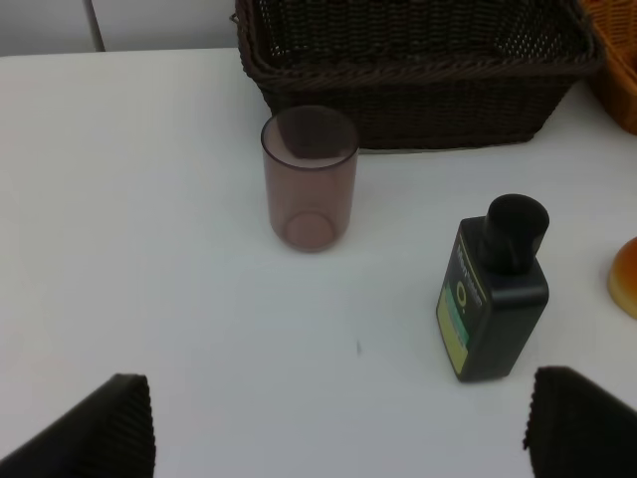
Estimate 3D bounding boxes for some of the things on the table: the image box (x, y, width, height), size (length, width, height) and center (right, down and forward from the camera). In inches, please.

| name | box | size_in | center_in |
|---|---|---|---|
| black bottle | [437, 194, 112, 187] | [2.5, 1.3, 5.4] | [4.0, 1.3, 14.6] |
| translucent brown cup | [262, 106, 96, 146] | [2.6, 2.5, 3.7] | [-0.3, -1.6, 17.8] |

